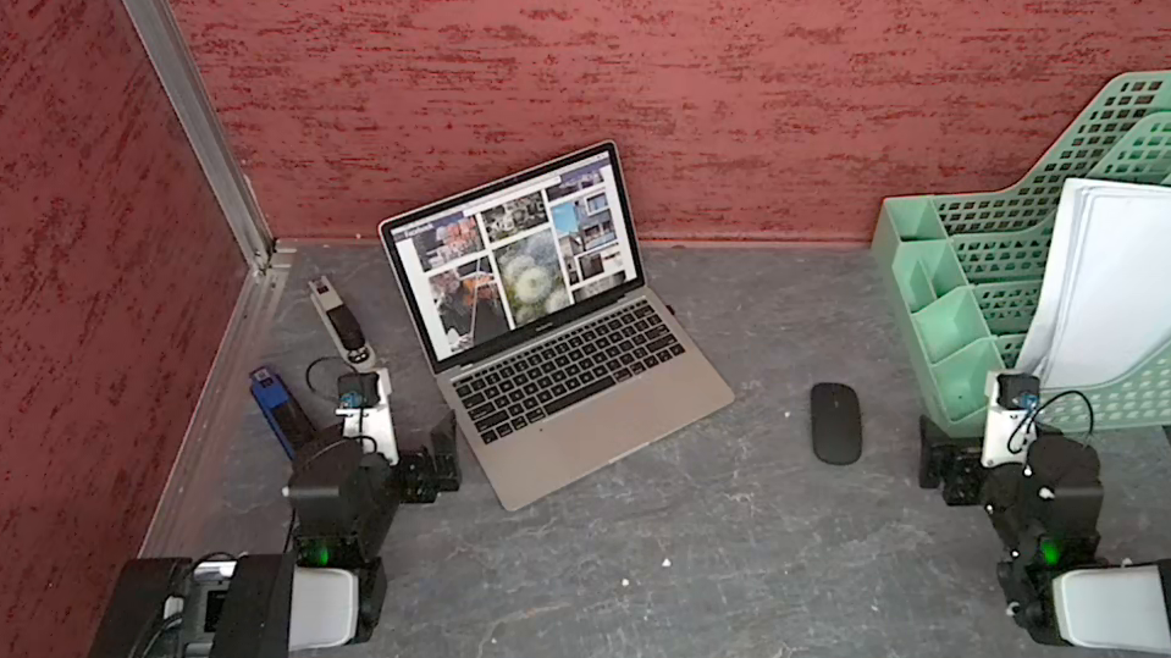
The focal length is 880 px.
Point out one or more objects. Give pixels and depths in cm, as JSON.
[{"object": "beige black stapler", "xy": [347, 339], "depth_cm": 106.4}, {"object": "blue black stapler", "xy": [279, 408], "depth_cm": 101.6}]
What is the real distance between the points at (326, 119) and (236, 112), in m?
0.110
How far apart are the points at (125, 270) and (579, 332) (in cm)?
51.2
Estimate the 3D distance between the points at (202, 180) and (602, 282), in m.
0.534
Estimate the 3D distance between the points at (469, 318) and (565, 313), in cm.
12.6
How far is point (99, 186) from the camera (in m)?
0.910
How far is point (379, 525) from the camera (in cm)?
79.3
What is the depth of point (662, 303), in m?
1.156
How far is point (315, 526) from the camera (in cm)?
72.1
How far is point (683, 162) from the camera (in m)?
1.170
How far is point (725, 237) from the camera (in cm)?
127.1
